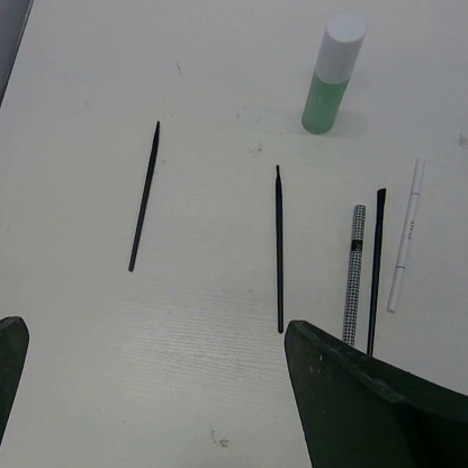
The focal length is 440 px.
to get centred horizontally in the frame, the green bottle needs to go left.
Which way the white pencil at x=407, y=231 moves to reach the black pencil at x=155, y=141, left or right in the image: left.
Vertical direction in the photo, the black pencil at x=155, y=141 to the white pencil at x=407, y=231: down.
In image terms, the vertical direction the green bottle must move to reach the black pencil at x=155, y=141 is down.
